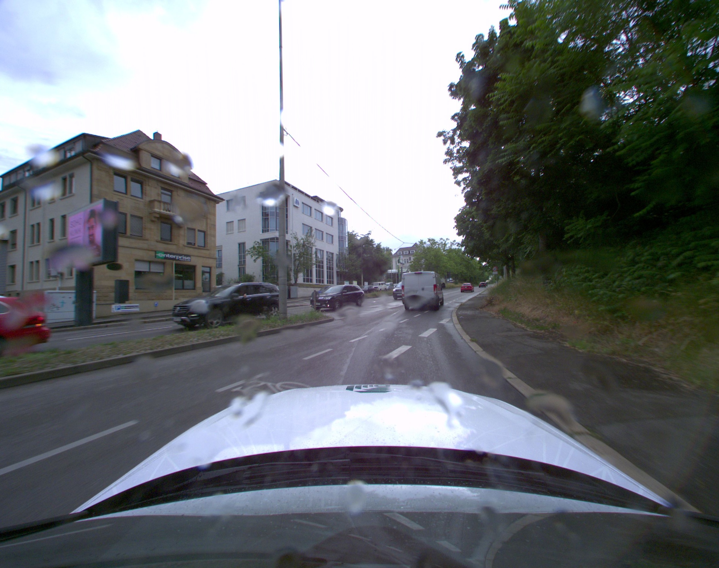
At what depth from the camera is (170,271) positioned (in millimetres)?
24659

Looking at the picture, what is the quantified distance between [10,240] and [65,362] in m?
35.7

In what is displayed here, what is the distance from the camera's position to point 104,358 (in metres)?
5.41

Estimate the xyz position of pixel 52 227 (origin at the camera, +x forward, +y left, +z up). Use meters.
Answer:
(22.71, 26.32, 4.59)

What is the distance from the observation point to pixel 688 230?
6512 millimetres

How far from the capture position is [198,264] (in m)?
27.1

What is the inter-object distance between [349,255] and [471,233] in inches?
1220

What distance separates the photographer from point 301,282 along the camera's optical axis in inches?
1539

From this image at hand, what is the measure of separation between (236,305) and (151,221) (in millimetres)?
19029

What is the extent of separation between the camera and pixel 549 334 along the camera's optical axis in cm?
712

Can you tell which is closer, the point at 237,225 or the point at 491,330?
the point at 491,330

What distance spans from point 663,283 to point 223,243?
44.9 m

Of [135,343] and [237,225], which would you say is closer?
[135,343]

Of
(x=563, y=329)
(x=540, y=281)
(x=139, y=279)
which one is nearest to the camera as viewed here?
(x=563, y=329)

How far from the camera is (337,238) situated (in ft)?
174

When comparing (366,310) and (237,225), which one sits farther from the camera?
(237,225)

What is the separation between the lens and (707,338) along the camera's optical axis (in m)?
4.03

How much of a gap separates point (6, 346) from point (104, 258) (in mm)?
8283

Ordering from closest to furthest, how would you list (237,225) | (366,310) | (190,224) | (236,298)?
(236,298)
(366,310)
(190,224)
(237,225)

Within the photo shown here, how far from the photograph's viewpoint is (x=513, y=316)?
406 inches

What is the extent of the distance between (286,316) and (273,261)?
87.9ft

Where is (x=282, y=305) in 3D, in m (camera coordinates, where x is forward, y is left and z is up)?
(10.73, 3.26, -0.91)

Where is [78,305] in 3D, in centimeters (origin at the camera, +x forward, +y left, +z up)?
(1610, 1712, -138)
